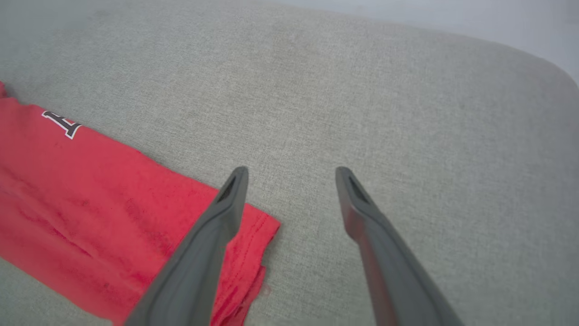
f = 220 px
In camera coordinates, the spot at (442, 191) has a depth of 7 in.
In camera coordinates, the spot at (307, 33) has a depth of 12 in.
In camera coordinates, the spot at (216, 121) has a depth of 9 in.
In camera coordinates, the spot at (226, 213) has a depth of 3 in.
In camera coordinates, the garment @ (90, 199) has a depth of 8 in.
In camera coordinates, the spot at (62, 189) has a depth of 8 in.
